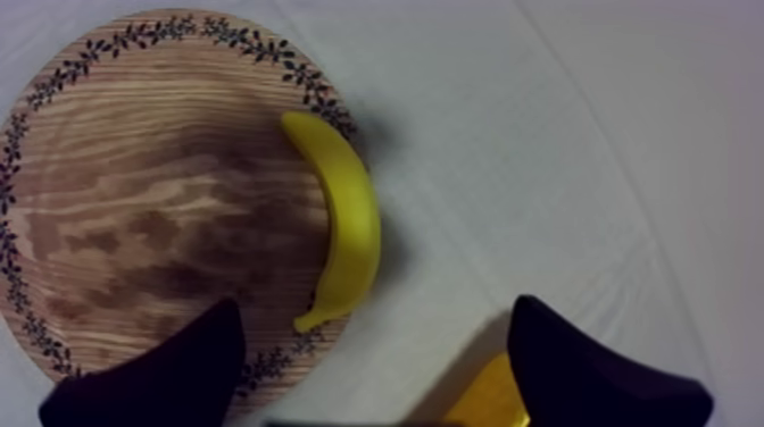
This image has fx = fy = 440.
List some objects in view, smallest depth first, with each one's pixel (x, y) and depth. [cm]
round wooden plate: [150, 176]; 27.6 cm
yellow banana: [350, 269]; 28.1 cm

